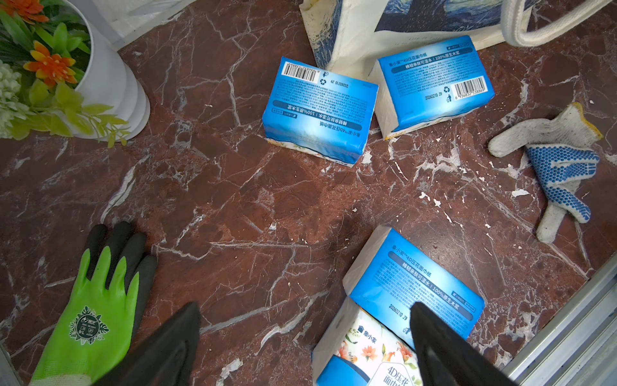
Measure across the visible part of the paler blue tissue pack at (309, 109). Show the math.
True span ≈ 12.7 cm
Edges: (269, 97), (369, 127)
Apparent span = √((369 − 269)² + (127 − 97)²) = 104 px
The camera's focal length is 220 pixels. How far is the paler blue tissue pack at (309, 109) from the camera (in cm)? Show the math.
Distance from the camera = focal length × true span ÷ apparent span = 220 × 12.7 ÷ 104 = 26.9 cm
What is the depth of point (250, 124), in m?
0.34
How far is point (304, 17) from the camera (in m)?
0.35
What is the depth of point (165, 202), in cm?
31.6
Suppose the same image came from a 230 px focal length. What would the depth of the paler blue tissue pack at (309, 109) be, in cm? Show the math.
Distance from the camera = focal length × true span ÷ apparent span = 230 × 12.7 ÷ 104 = 28.1 cm
